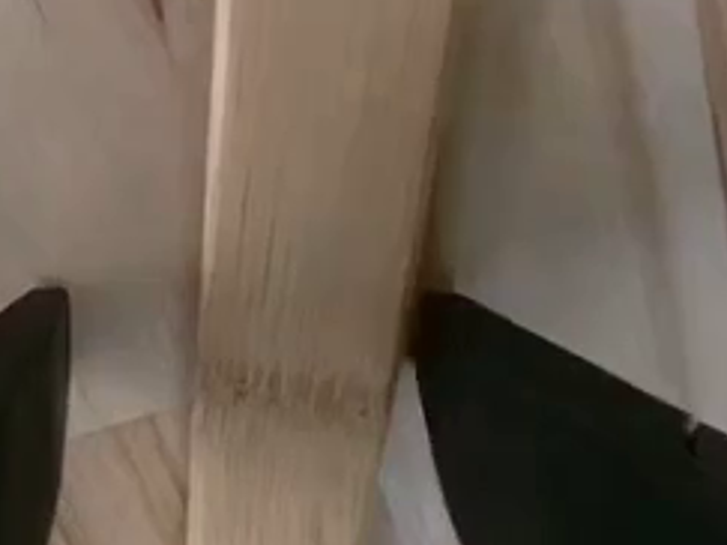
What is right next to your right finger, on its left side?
a pale wooden strip
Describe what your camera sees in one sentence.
A close-up, slightly blurry view shows a pale wooden strip running from top to bottom between two black gripper fingers, with a pale, wood-grained background.
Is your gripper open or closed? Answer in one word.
Open
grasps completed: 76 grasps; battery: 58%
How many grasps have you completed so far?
76 grasps
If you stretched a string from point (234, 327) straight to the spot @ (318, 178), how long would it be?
Approx. 1.8 cm.
